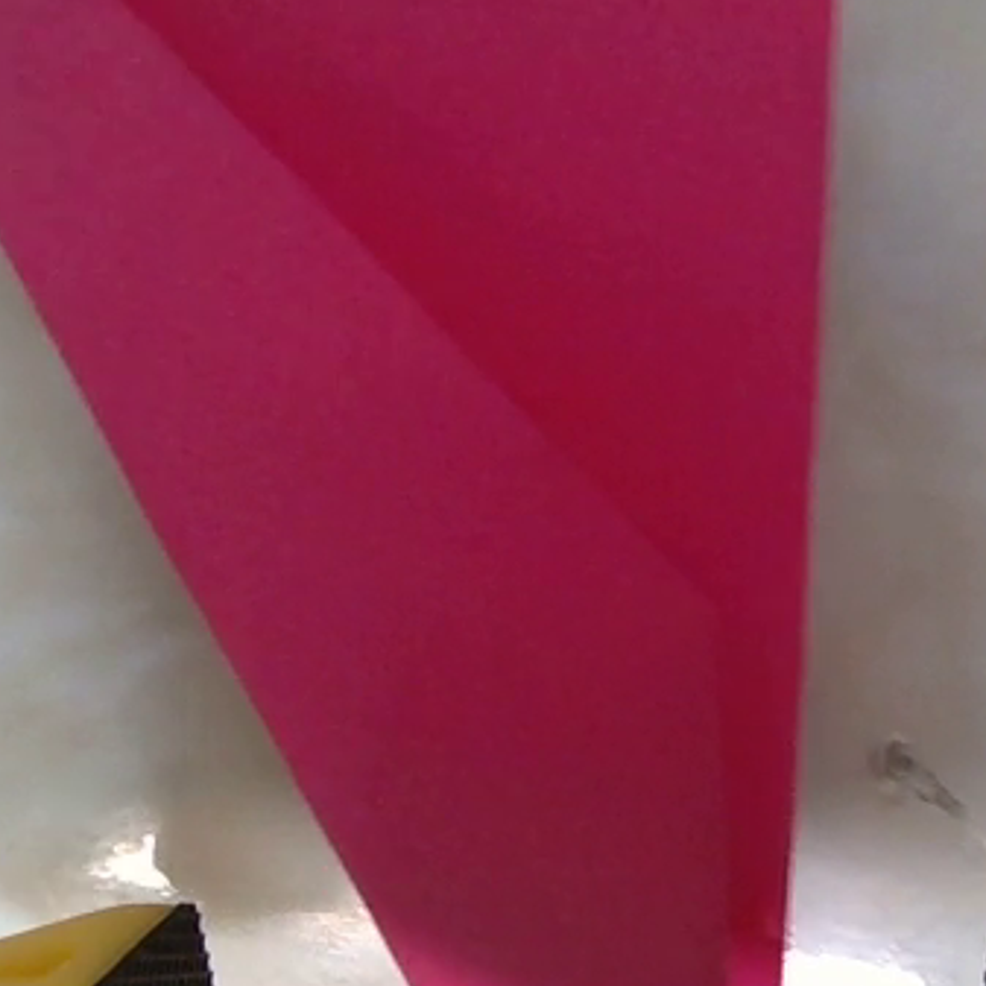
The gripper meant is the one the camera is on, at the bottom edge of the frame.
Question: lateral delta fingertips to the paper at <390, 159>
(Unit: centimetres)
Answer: left by 2.0 centimetres

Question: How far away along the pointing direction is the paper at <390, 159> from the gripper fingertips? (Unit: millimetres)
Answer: about 42 millimetres

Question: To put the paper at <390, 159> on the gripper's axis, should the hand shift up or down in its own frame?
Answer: up

